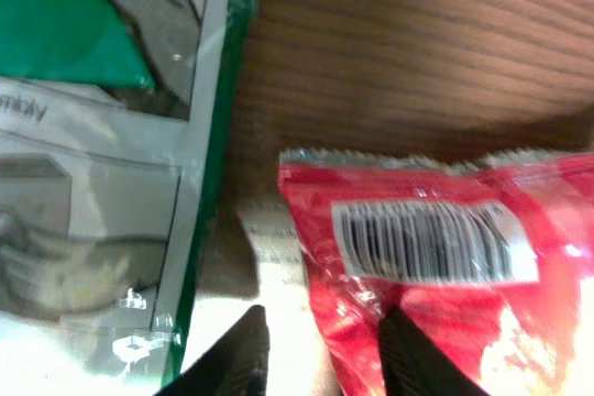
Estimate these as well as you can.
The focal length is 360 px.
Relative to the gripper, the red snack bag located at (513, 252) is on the right.
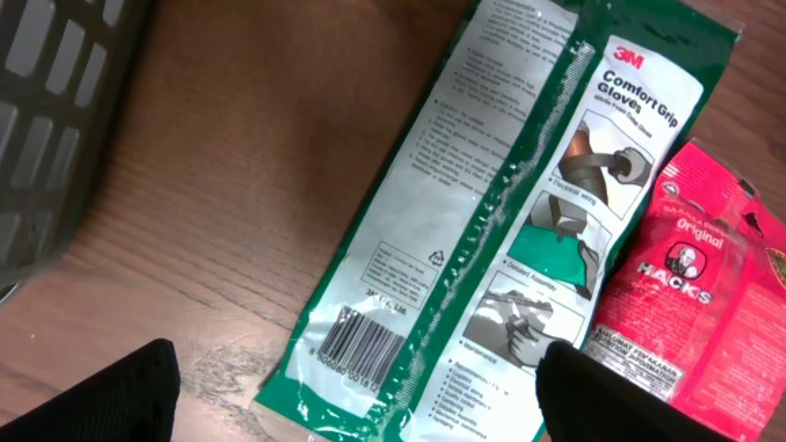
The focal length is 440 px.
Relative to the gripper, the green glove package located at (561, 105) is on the right.
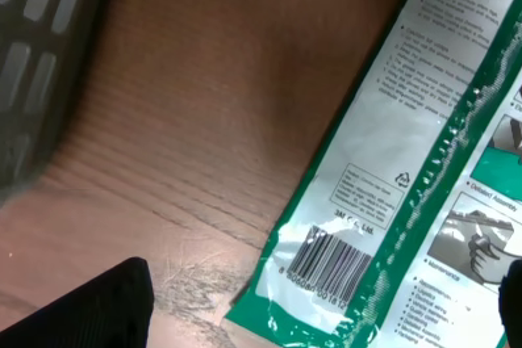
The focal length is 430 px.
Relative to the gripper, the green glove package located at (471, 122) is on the right.
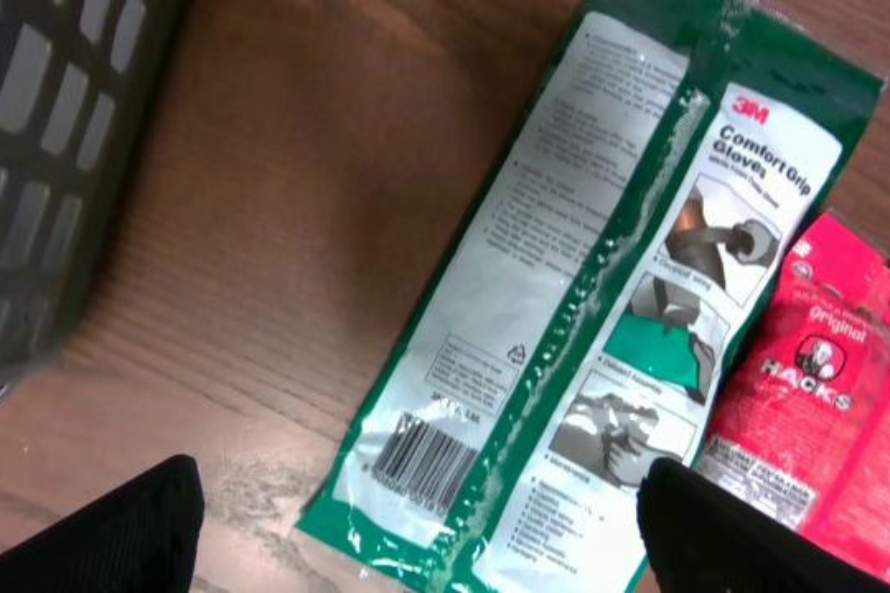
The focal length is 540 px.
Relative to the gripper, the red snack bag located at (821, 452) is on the right.
